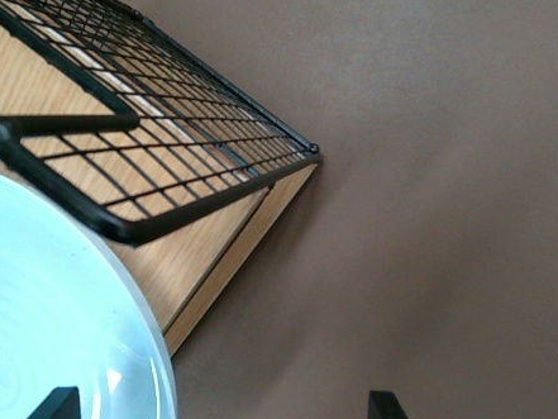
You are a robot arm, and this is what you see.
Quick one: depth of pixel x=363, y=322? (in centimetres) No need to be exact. 33
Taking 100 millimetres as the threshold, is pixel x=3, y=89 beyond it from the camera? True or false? true
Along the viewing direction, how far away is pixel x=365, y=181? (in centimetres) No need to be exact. 32
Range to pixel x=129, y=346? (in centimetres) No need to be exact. 17
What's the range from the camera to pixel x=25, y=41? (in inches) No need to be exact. 5
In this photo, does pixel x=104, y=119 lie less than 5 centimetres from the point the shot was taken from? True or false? false
